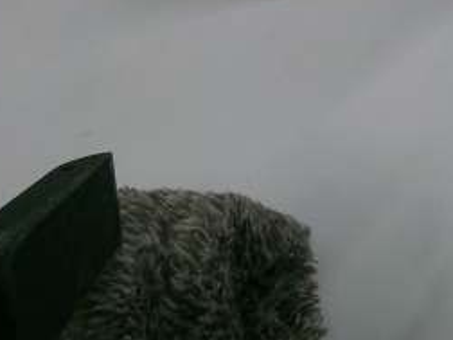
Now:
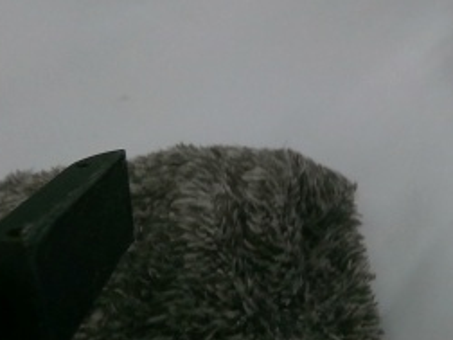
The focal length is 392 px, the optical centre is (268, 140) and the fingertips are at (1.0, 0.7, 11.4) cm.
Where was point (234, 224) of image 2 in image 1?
[155, 282]
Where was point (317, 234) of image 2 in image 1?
[265, 284]
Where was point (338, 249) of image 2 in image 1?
[288, 300]
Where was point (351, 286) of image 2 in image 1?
out of view
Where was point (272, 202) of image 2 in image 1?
[199, 256]
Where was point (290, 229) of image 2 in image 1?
[218, 285]
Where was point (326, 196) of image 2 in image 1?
[272, 244]
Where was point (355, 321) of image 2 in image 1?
out of view
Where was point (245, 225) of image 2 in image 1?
[168, 282]
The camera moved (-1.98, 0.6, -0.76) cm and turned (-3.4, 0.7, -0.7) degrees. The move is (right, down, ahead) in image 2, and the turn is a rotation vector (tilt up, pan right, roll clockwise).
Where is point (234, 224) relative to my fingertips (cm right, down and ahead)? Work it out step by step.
Same point in image 1: (155, 282)
Lens distortion: small
Without the rotation = (155, 282) rotated by (3.4, -0.7, 0.7) degrees = (150, 255)
Disparity in x = 150 - 234 = -84 px
Pixels from centre = 150 - 268 = -118 px
Depth = (focal length * move right - pixels from centre * move ahead) / disparity = (392 * (-1.98) - (-118) * (-0.76)) / (-84) = (-776.16 - 89.68) / (-84) = -865.84 / (-84) = 10.3 cm
Right of the camera = (x - centre x) * depth / focal length = (234 - 268) * 10.3 / 392 = -0.9 cm
Down from the camera = (y - centre y) * depth / focal length = (224 - 140) * 10.3 / 392 = 2.2 cm
From the fingertips = (right, down, depth) - fingertips = (-0.9, 2.2, 10.3) - (1.0, 0.7, 11.4) = (-1.9, 1.5, -1.1) cm
Would closing now pinch that exact spot? maybe
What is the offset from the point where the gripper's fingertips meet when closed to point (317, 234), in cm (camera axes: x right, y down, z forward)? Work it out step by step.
Same point in image 1: (265, 284)
Lens distortion: small
Without the rotation = (265, 284) rotated by (3.4, -0.7, 0.7) degrees = (259, 258)
Disparity in x = 259 - 317 = -58 px
Pixels from centre = 259 - 268 = -9 px
Depth = (focal length * move right - pixels from centre * move ahead) / disparity = (392 * (-1.98) - (-9) * (-0.76)) / (-58) = (-776.16 - 6.84) / (-58) = -783 / (-58) = 13.5 cm
Right of the camera = (x - centre x) * depth / focal length = (317 - 268) * 13.5 / 392 = 1.7 cm
Down from the camera = (y - centre y) * depth / focal length = (234 - 140) * 13.5 / 392 = 3.2 cm
From the fingertips = (right, down, depth) - fingertips = (1.7, 3.2, 13.5) - (1.0, 0.7, 11.4) = (0.7, 2.5, 2.1) cm
Would closing now pinch that exact spot? no
